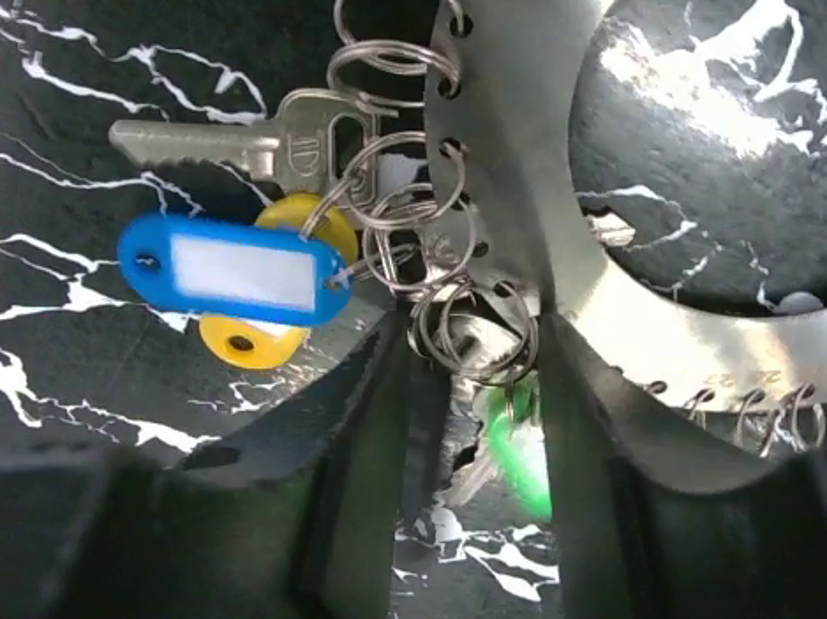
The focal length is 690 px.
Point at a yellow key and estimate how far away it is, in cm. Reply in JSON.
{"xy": [256, 346], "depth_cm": 15.6}
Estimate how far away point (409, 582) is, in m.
0.196
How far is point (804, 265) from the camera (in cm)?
14.8
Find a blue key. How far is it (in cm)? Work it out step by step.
Pixel: (198, 267)
Endpoints: (119, 256), (348, 284)
Span in the image = √((348 − 119)² + (284 − 256)²) = 231 px
Real span ≈ 4.7 cm
Depth = focal length × real span ÷ span in the image = 690 × 4.7 ÷ 231 = 14.0 cm
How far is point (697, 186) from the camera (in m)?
0.140
